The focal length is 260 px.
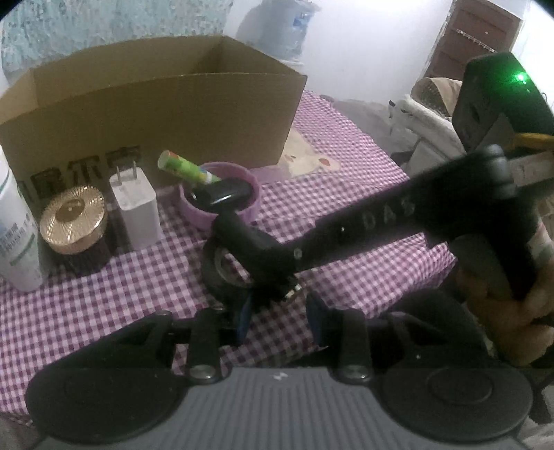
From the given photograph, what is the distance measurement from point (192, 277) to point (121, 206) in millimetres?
76

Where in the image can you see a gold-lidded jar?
(73, 215)

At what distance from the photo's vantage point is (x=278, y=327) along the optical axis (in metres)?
0.183

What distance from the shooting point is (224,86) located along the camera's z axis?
0.182 m

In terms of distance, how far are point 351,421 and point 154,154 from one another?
22.1cm

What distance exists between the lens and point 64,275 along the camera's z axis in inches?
5.95

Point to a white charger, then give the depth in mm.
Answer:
(137, 204), 161 mm

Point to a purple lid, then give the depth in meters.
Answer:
(194, 211), 0.191 meters

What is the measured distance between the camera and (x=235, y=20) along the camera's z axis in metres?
1.096

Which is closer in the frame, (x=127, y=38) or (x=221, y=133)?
(x=221, y=133)

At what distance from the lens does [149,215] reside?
175 mm

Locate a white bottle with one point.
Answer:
(16, 235)

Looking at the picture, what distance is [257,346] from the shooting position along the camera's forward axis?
0.562 feet

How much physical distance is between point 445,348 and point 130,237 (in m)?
0.204

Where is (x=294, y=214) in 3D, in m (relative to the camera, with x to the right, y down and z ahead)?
(0.014, -0.020, 0.263)

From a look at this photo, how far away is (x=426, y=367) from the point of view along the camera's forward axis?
55mm

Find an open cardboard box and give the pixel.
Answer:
[156,104]

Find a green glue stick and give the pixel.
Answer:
(187, 168)

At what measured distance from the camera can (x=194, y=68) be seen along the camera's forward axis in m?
0.324

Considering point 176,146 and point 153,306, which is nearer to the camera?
point 153,306

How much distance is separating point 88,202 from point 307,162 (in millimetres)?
265

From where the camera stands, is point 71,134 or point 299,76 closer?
point 71,134

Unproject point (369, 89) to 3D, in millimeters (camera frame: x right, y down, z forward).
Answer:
(831, -1361, 2047)
